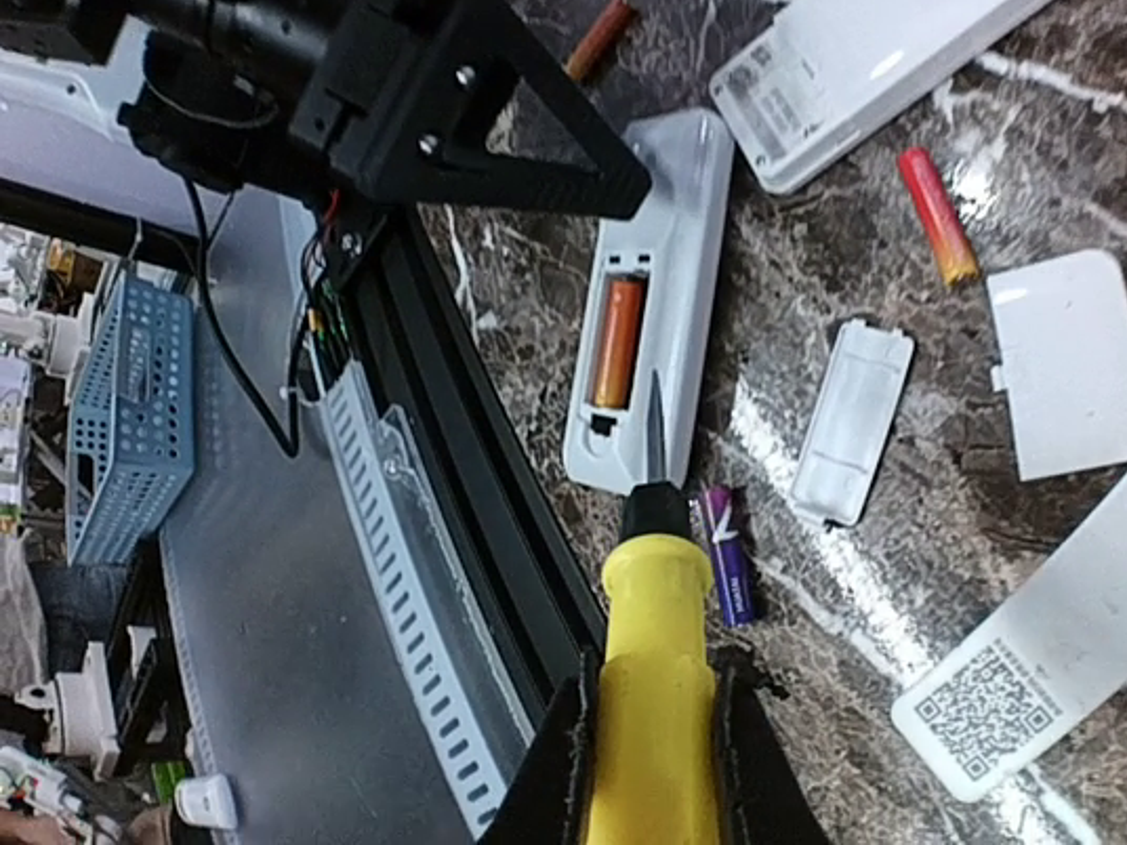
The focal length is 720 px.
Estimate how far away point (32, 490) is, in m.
2.474
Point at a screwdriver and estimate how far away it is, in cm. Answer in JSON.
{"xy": [657, 682], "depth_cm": 8.6}
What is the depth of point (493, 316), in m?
0.313
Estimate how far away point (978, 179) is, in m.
0.191
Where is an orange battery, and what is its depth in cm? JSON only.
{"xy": [619, 345], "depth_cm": 23.4}
